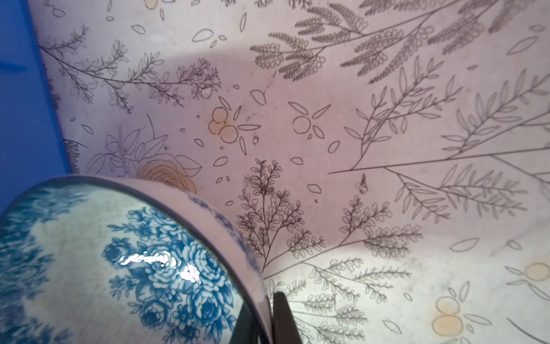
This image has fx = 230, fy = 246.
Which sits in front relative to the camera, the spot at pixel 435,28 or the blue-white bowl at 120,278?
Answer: Looking at the spot at pixel 435,28 and the blue-white bowl at 120,278, the camera sits closer to the spot at pixel 435,28.
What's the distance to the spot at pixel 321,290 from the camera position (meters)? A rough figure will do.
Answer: The estimated depth of the spot at pixel 321,290 from the camera is 0.12 meters.
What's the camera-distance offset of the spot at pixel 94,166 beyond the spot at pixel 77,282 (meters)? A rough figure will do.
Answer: Relative to the camera, the spot at pixel 94,166 is deeper than the spot at pixel 77,282 by 0.03 meters.
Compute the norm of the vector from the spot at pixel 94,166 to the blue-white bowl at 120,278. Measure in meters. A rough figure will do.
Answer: Going straight from the spot at pixel 94,166 to the blue-white bowl at 120,278 covers 0.06 meters.
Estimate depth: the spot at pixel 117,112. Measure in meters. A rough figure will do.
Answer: Along the camera's viewing axis, the spot at pixel 117,112 is 0.13 meters out.
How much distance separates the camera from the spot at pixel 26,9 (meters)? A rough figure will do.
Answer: The spot at pixel 26,9 sits 0.13 meters from the camera.
